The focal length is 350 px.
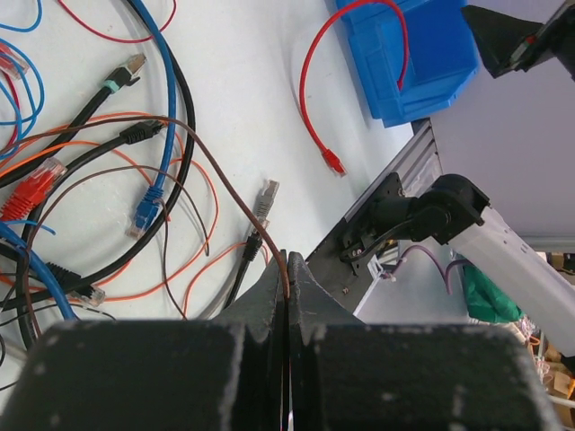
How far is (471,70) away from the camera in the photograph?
23.45 inches

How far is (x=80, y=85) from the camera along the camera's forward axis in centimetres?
24.9

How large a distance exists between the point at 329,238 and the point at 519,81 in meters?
0.46

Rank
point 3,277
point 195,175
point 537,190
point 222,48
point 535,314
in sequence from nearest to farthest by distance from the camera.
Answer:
point 3,277 < point 195,175 < point 222,48 < point 535,314 < point 537,190

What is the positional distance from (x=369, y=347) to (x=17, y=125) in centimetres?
24.5

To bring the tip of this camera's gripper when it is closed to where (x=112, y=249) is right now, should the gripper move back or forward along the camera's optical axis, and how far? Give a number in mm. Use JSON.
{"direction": "forward", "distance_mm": 113}

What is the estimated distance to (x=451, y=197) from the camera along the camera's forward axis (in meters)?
0.42

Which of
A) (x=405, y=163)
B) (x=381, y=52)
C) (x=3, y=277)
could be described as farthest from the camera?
(x=405, y=163)

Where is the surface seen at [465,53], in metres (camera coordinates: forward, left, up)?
(0.612, -0.309, 0.290)

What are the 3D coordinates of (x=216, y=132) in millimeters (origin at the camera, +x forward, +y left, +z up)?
(335, 71, 82)

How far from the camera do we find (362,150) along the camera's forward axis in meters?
0.53

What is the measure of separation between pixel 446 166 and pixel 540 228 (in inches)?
8.90

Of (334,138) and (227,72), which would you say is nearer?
(227,72)

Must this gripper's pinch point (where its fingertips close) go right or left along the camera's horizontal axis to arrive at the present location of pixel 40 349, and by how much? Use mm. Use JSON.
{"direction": "left", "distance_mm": 21}

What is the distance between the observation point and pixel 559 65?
56.2 cm

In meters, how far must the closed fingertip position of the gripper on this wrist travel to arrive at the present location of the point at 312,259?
0.29

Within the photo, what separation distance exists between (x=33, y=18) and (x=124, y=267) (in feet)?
0.59

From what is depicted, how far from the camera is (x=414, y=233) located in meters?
0.47

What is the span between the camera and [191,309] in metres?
0.31

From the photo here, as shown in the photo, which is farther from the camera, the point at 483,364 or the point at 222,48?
the point at 222,48

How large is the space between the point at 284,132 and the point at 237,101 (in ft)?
0.23

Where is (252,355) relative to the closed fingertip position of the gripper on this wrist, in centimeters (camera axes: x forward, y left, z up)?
(-10.7, 0.3, 0.1)

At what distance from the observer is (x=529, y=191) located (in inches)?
27.33

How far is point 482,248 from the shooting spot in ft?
1.41

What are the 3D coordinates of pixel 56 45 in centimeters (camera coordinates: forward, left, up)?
(23.9, 16.1, 11.9)

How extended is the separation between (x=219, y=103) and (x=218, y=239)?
131 millimetres

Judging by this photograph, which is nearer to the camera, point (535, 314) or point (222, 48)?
point (222, 48)
